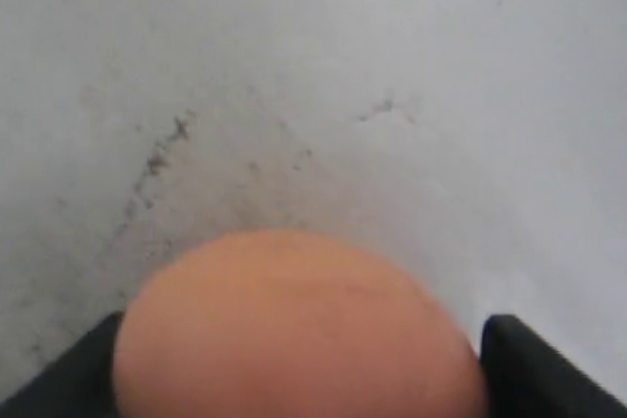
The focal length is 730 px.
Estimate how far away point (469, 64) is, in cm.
12.6
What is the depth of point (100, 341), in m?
0.106
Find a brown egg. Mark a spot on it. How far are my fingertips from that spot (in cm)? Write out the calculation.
Where the fingertips would meet: at (310, 365), depth: about 12.0 cm
Brown egg: at (302, 396), depth: about 8.9 cm
Forward = object depth - fingertip depth = 8.9 - 12.0 = -3.1 cm
Right of the fingertips: about -0.1 cm
Down from the fingertips: about -0.5 cm
Straight-line distance = sqrt(forward^2 + right^2 + down^2) = sqrt((-3.1)^2 + (-0.1)^2 + (-0.5)^2) = 3.1 cm
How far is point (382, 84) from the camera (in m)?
0.124
